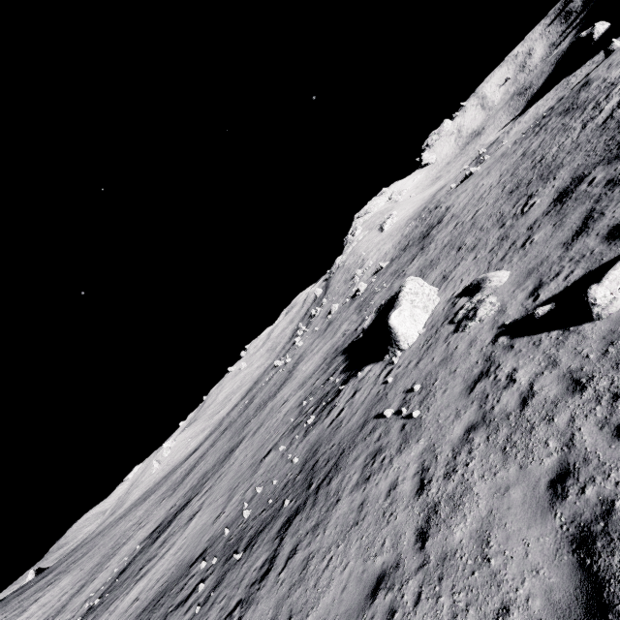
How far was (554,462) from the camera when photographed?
18.2ft

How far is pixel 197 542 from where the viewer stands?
17.5 m

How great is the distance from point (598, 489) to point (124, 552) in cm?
4385

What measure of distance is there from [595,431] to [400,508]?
443cm

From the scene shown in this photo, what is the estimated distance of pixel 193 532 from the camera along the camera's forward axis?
19750 mm

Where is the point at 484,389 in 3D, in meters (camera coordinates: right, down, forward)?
(4.83, 2.21, 8.57)

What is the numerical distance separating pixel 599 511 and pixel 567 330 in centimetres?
475

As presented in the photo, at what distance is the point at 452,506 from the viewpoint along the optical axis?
6473 mm

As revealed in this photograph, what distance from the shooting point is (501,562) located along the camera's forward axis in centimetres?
497

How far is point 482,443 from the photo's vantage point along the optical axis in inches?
282

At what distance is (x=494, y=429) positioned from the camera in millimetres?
7211

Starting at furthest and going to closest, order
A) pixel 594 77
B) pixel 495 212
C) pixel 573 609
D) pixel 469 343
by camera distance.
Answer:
pixel 594 77
pixel 495 212
pixel 469 343
pixel 573 609

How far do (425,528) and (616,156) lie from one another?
59.8ft

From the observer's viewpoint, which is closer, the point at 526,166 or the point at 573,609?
the point at 573,609

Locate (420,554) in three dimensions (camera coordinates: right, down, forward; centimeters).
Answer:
(221, 487, 617)

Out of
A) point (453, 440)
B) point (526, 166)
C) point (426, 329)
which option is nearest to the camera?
point (453, 440)

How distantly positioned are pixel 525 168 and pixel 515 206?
9.25 meters

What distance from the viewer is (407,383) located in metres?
12.7

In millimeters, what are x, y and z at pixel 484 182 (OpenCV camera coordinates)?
(21893, -15950, 38812)

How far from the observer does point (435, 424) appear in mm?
9047

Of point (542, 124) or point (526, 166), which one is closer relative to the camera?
point (526, 166)

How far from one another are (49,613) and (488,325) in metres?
54.1

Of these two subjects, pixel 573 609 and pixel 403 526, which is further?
pixel 403 526
